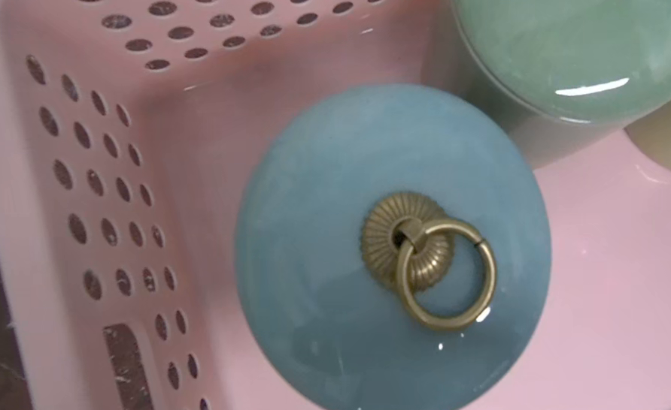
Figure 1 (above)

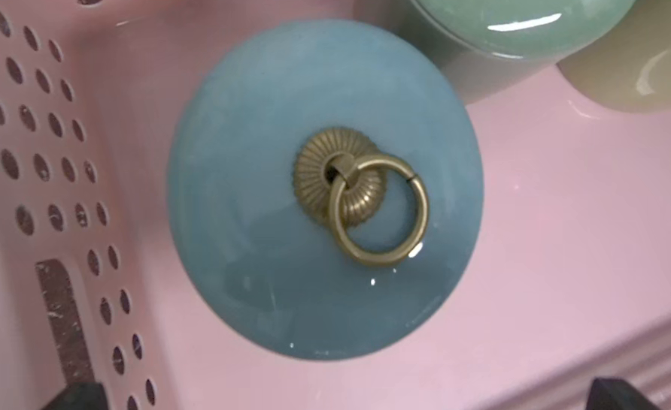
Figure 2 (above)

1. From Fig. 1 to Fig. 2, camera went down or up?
down
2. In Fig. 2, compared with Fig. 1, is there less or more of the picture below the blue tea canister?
more
